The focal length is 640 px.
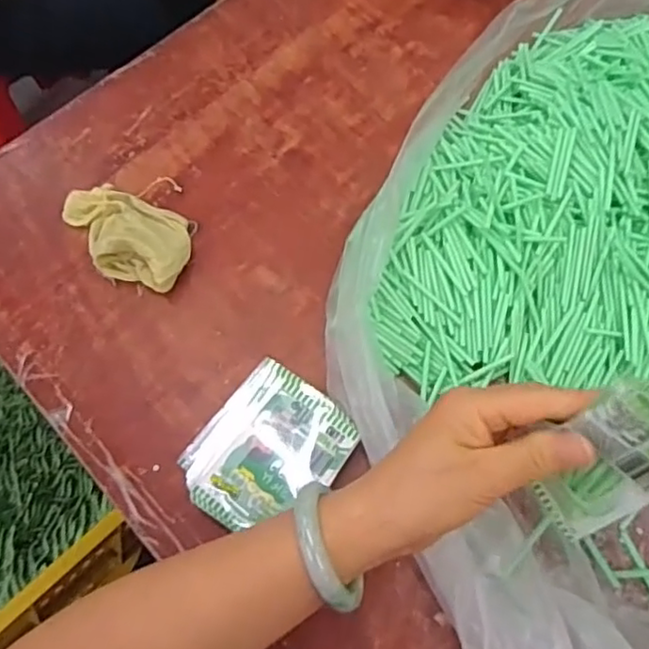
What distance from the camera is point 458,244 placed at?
47.9 cm

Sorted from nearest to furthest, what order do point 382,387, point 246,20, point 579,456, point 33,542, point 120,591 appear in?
point 579,456
point 120,591
point 382,387
point 246,20
point 33,542

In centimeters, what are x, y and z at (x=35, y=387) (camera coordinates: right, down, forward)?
(-21.4, 4.7, 47.3)

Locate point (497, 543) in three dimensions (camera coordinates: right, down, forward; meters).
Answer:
(0.107, 0.136, 0.396)

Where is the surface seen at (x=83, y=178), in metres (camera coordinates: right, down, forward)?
(-0.203, -0.123, 0.538)

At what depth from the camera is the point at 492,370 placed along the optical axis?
46.1 cm

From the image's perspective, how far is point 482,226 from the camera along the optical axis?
0.466 meters

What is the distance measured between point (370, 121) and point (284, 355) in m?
0.223

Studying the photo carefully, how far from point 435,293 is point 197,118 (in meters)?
0.264

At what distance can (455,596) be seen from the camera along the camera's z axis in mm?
387

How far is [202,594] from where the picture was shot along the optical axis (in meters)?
0.352

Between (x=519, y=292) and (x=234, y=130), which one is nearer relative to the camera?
(x=519, y=292)

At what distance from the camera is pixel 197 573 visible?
1.166 feet

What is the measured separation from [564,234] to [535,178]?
0.160ft

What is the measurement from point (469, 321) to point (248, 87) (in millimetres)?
293

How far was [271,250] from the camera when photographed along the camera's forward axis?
0.513 m

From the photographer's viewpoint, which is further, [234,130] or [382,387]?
[234,130]

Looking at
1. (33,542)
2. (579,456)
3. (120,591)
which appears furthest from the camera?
(33,542)

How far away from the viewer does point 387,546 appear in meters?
0.325

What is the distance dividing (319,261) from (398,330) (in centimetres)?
8.9

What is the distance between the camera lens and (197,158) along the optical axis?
0.547 m

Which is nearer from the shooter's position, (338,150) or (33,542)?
(338,150)

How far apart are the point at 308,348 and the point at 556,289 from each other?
187 mm
